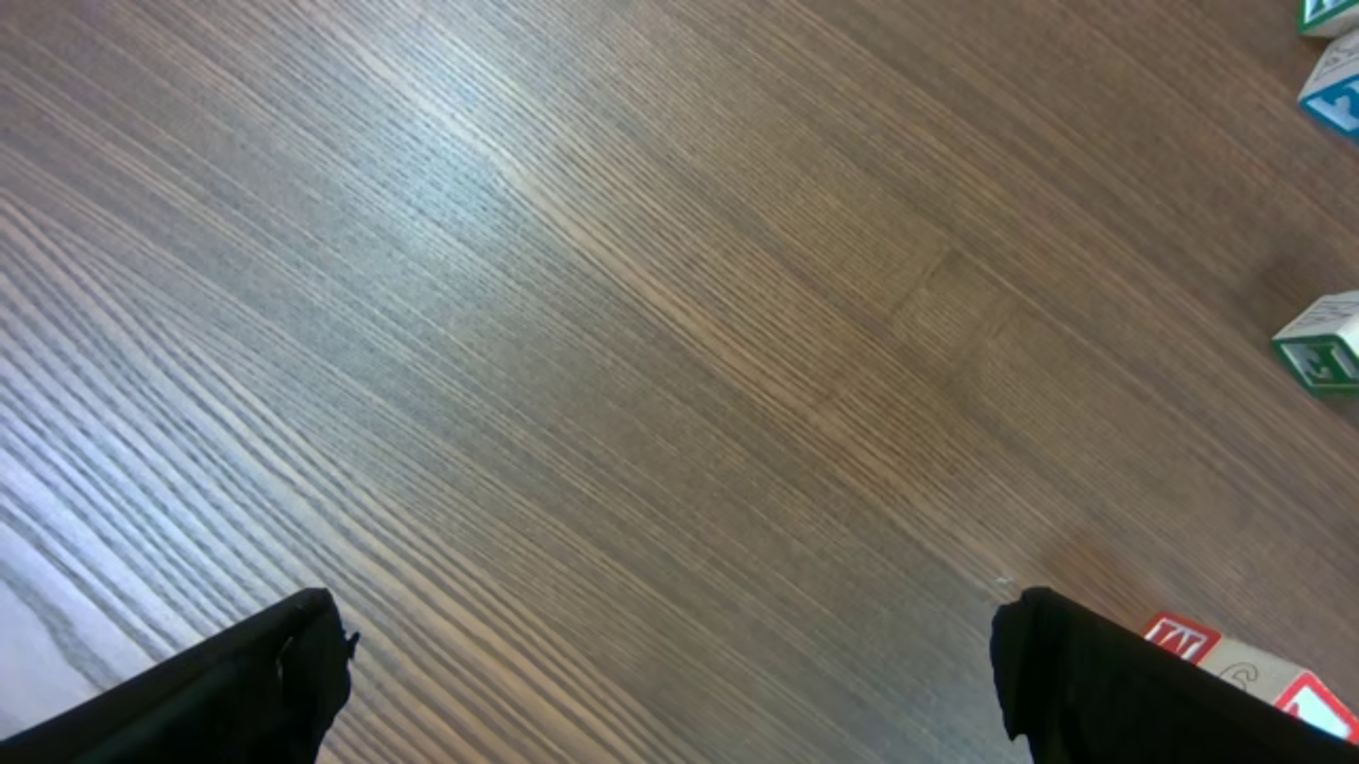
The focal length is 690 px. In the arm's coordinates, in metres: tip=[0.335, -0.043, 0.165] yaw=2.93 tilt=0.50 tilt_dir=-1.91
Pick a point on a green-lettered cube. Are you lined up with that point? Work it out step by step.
Green-lettered cube: pixel (1319, 340)
Going straight down, the gripper lands at: (648, 485)
Offset right in the picture ≈ 0.265 m
Offset up in the picture ≈ 0.061 m
Picture right, in the arm's axes = (cos(yaw), sin(yaw)) = (cos(2.93), sin(2.93)) = (-0.978, 0.210)
Picture up, in the arm's axes = (-sin(yaw), cos(yaw)) = (-0.210, -0.978)
Move = offset right × picture right + offset up × picture up = 0.265 × (-0.978, 0.210) + 0.061 × (-0.210, -0.978) = (-0.272, -0.004) m
Goal = tip + move = (0.335, -0.043) + (-0.272, -0.004) = (0.063, -0.047) m
Distance to move = √((-0.272)² + (-0.004)²) = 0.272 m
Lined up (within 0.02 m)? 0.272 ≥ 0.02, so no
